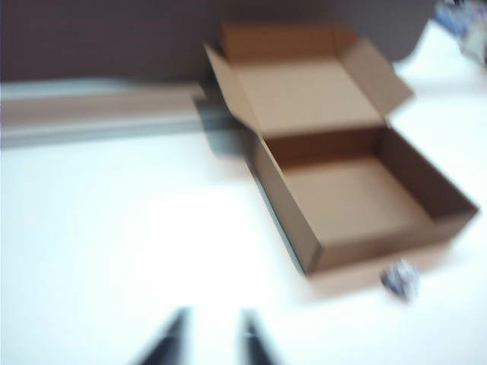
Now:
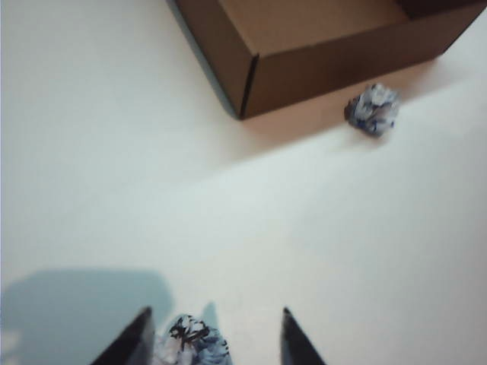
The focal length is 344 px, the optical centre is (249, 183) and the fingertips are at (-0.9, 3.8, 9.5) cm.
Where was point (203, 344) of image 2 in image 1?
out of view
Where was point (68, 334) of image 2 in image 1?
out of view
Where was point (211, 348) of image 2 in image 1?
out of view
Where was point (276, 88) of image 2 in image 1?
[332, 258]
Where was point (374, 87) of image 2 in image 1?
[400, 264]
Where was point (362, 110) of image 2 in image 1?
[394, 281]
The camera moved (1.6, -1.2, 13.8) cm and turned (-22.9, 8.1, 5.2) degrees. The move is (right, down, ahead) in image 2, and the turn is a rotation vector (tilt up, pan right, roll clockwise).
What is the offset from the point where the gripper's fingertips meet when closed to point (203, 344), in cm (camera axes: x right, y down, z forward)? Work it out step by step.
Same point in image 1: out of view, so can't triangulate
Depth by eye ≈ 17.1 cm
Right of the camera = (x - centre x) · depth / focal length = (203 - 249) · 17.1 / 344 = -2.3 cm
Down from the camera = (y - centre y) · depth / focal length = (344 - 183) · 17.1 / 344 = 8.0 cm
Offset = (right, down, depth) - fingertips = (-2.3, 8.0, 17.1) - (-0.9, 3.8, 9.5) = (-1.4, 4.2, 7.6) cm
If I closed now, would that point be between the fingertips? no
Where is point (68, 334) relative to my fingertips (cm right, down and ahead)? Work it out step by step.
Same point in image 1: out of view, so can't triangulate
Depth by eye ≈ 18.0 cm
Right of the camera = (x - centre x) · depth / focal length = (68 - 249) · 18.0 / 344 = -9.5 cm
Down from the camera = (y - centre y) · depth / focal length = (334 - 183) · 18.0 / 344 = 7.9 cm
Offset = (right, down, depth) - fingertips = (-9.5, 7.9, 18.0) - (-0.9, 3.8, 9.5) = (-8.6, 4.1, 8.5) cm
If I closed now, would that point be between the fingertips? no
